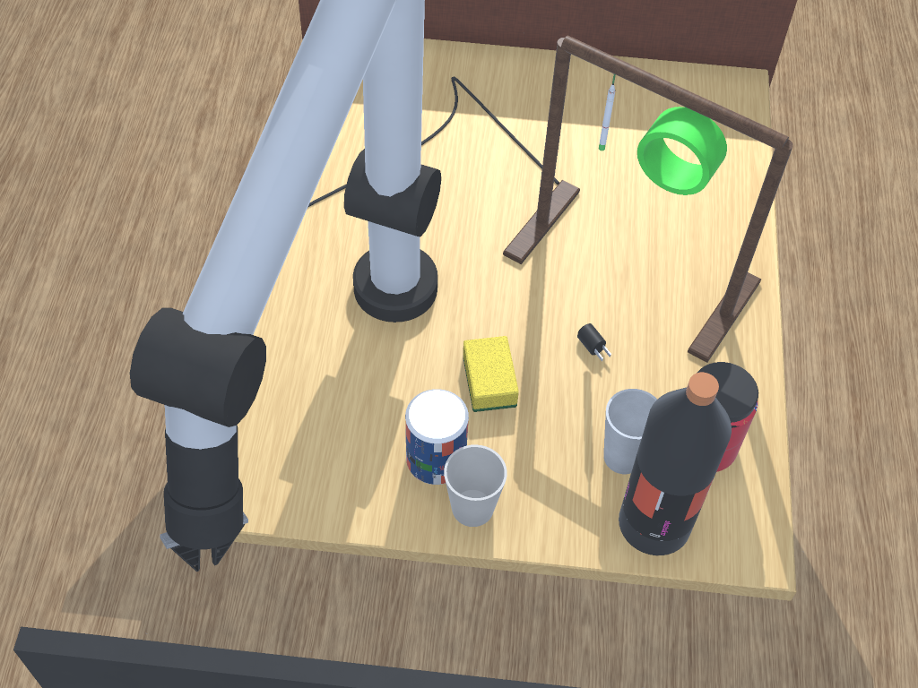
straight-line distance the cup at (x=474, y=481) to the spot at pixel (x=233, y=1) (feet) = 6.6
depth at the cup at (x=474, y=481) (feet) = 4.9
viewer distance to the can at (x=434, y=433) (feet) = 4.7
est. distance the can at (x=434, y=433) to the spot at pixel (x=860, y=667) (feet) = 3.8
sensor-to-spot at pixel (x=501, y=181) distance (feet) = 5.9
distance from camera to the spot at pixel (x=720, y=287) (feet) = 5.6
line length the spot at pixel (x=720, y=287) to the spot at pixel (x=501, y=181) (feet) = 1.1
